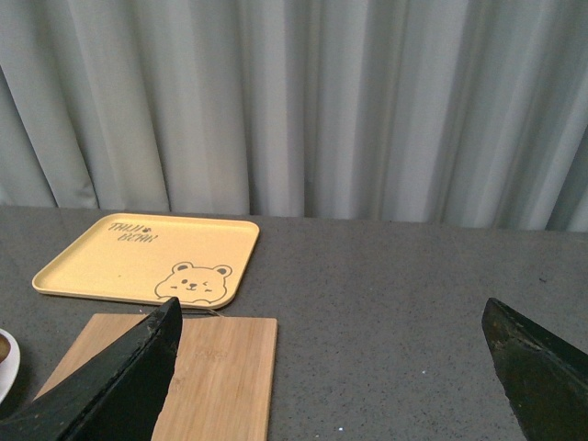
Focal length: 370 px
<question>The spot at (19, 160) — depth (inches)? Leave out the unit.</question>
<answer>27.1</answer>
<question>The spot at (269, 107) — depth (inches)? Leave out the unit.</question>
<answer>24.9</answer>
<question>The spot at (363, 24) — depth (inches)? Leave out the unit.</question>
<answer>21.9</answer>
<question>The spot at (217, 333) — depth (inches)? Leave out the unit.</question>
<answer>17.3</answer>
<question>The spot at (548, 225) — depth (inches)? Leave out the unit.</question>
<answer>27.9</answer>
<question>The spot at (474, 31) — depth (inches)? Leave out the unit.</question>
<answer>22.3</answer>
